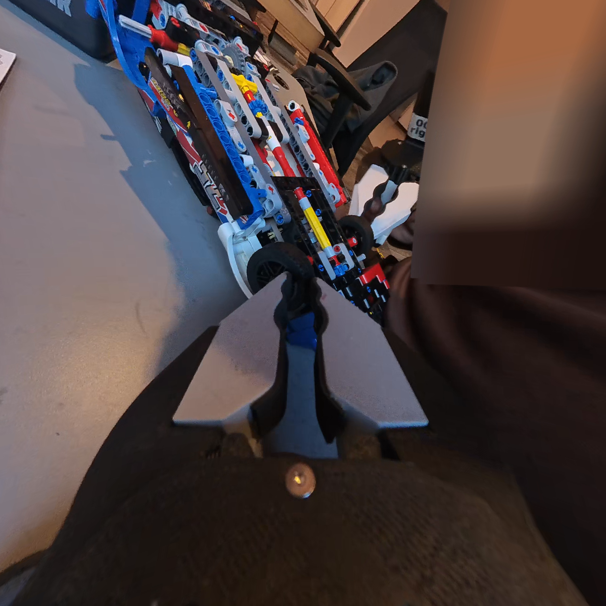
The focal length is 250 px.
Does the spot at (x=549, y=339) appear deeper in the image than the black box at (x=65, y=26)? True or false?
False
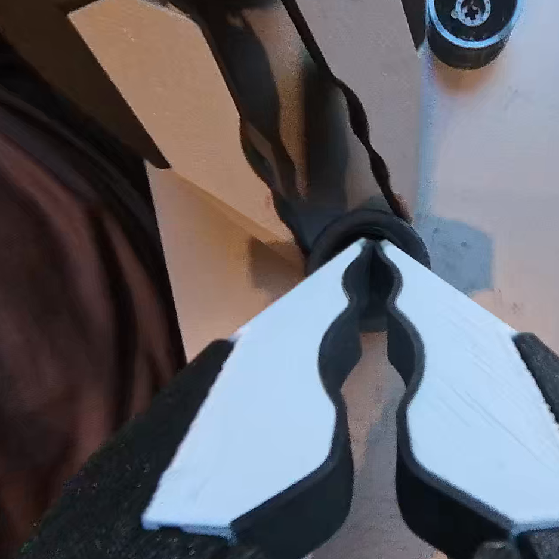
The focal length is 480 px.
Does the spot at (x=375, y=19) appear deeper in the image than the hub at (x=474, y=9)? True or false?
False
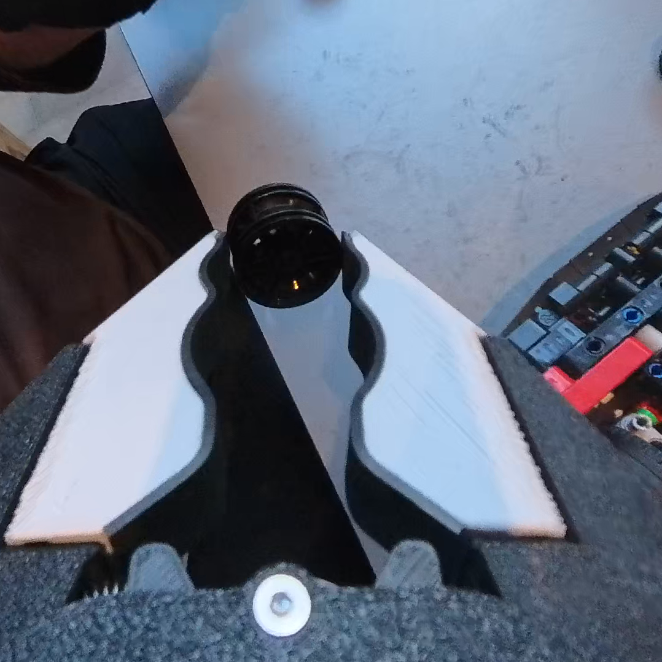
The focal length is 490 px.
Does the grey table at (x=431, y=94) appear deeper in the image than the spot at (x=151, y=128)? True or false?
False
